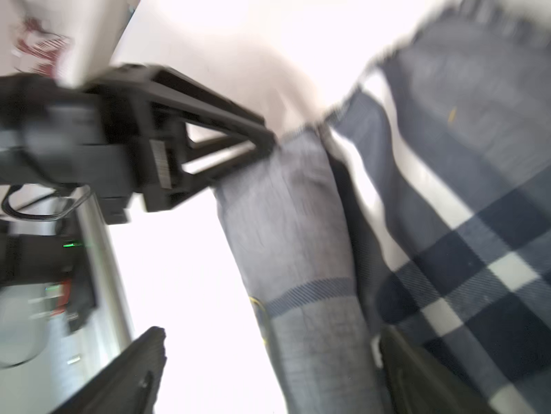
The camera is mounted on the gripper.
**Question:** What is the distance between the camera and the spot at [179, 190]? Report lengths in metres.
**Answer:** Roughly 0.135 m from the viewpoint.

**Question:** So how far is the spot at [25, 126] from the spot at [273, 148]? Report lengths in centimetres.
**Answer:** roughly 12.6 cm

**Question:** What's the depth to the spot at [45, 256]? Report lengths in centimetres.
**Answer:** Its depth is about 29.1 cm.

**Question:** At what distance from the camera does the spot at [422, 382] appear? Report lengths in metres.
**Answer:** Approximately 0.072 m.

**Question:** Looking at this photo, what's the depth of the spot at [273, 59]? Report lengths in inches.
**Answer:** It's roughly 8.7 in from the lens.

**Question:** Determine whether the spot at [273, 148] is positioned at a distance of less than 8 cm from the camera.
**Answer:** no

